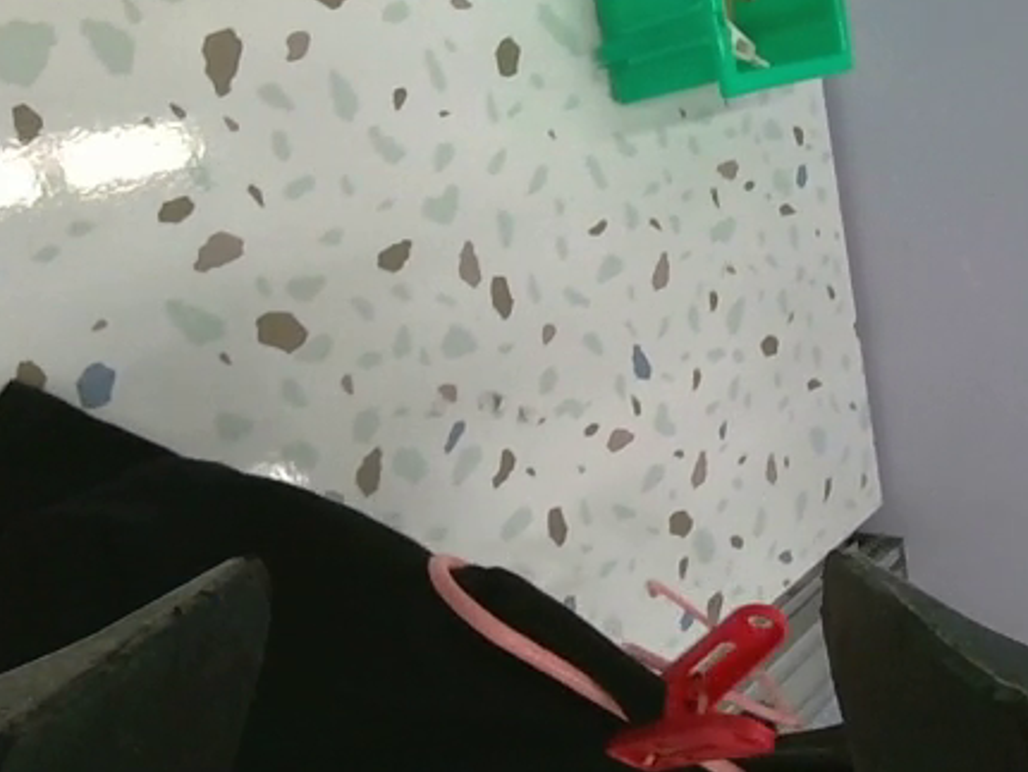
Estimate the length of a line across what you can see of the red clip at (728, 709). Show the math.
Actual size ≈ 2.6 cm
Edge pixels: (672, 665), (772, 743)
Apparent size = √((772 − 672)² + (743 − 665)²) = 127 px
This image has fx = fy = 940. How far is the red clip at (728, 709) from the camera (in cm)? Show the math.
Distance = focal length × actual size / apparent size = 940 × 2.6 / 127 = 19.2 cm
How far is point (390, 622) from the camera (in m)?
0.22
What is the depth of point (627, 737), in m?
0.20
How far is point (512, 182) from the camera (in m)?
0.45
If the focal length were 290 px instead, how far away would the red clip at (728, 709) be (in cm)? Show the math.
Distance = focal length × actual size / apparent size = 290 × 2.6 / 127 = 5.9 cm
